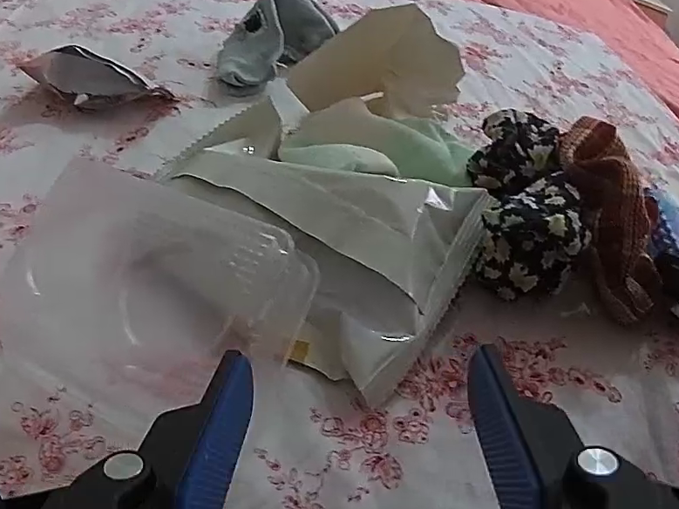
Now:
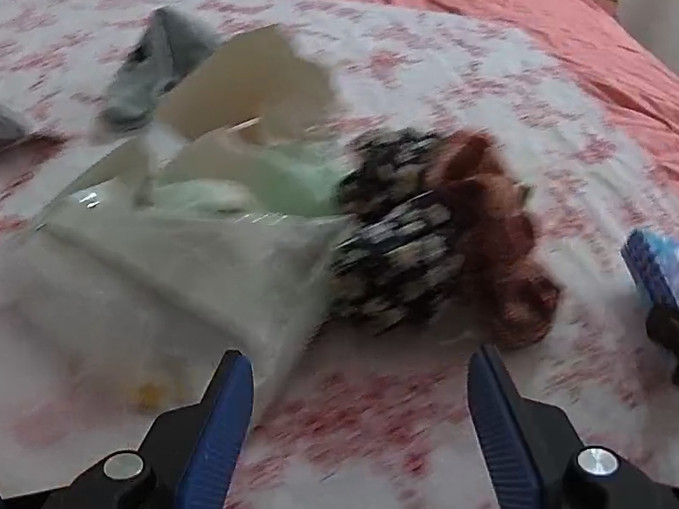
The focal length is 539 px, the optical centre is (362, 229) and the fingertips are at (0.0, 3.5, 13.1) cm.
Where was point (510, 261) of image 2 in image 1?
[636, 237]
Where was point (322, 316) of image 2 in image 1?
[460, 280]
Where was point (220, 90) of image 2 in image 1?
[348, 61]
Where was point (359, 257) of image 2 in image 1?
[514, 223]
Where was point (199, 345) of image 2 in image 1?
[355, 300]
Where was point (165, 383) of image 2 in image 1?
[316, 337]
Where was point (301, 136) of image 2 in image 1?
[425, 113]
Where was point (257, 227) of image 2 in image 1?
[410, 189]
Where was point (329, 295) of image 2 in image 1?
[469, 259]
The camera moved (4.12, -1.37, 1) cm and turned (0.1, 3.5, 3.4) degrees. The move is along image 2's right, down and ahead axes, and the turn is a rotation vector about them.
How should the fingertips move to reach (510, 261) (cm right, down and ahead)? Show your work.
In image 1: (636, 237)
Lens distortion: too large to triangulate
Depth ≈ 18.7 cm
Right of the camera = (x - centre x) × depth / focal length = (510 - 362) × 18.7 / 539 = 5.1 cm
Down from the camera = (y - centre y) × depth / focal length = (261 - 229) × 18.7 / 539 = 1.1 cm
Offset = (right, down, depth) - fingertips = (5.1, 1.1, 18.7) - (0.0, 3.5, 13.1) = (5.1, -2.4, 5.6) cm
Would the fingertips close on that exact spot? no
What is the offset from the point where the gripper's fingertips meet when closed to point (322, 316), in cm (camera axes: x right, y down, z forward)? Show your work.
In image 1: (460, 280)
Lens distortion: small
Without the rotation = (460, 280) rotated by (-0.1, -3.5, -3.4) degrees = (429, 276)
Shift in x = 429 - 322 = 107 px
Pixels from centre = 429 - 362 = 67 px
Depth = (focal length × move right - pixels from centre × move ahead) / shift = (539 × 4.12 - 67 × 1) / 107 = (2220.68 - 67) / 107 = 2153.68 / 107 = 20.1 cm
Right of the camera = (x - centre x) × depth / focal length = (322 - 362) × 20.1 / 539 = -1.5 cm
Down from the camera = (y - centre y) × depth / focal length = (316 - 229) × 20.1 / 539 = 3.2 cm
Offset = (right, down, depth) - fingertips = (-1.5, 3.2, 20.1) - (0.0, 3.5, 13.1) = (-1.5, -0.3, 7.0) cm
Would the fingertips close on that exact spot? no
